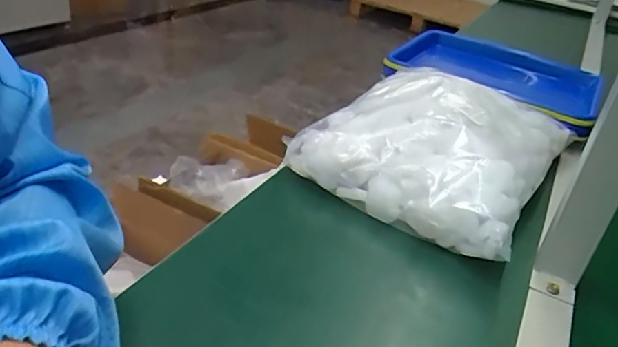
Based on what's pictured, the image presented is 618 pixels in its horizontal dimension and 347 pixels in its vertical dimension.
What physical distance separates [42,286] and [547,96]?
903 mm

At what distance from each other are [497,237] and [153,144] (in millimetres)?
1518

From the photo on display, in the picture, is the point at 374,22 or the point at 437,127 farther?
the point at 374,22

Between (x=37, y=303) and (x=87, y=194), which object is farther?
(x=87, y=194)

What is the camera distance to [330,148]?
1.855ft

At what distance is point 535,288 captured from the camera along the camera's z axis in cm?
49.0

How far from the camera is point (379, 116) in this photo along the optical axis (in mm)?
605

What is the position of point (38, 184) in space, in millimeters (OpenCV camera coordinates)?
(-171, 7, 324)

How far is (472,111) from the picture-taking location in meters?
0.573

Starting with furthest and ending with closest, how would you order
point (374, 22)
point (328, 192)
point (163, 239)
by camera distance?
point (374, 22)
point (163, 239)
point (328, 192)

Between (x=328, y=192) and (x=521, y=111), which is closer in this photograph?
(x=328, y=192)

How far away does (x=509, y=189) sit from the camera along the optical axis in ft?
1.637

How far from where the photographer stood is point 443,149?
1.787 ft

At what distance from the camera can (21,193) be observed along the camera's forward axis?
0.311 meters

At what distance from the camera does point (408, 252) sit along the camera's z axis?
1.700ft

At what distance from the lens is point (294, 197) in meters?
0.577

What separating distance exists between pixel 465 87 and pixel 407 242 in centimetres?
23.1

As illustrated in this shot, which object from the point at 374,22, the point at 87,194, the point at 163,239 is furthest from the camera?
the point at 374,22

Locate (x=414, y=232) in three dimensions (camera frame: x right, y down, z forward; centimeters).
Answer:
(10.9, 6.1, 52.8)

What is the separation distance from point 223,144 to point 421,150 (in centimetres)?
59.7

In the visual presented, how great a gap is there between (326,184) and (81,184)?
27.6 centimetres

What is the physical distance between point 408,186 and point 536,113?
26.0 centimetres

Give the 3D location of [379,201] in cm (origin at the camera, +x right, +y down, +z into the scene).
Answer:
(7.4, 3.0, 54.4)
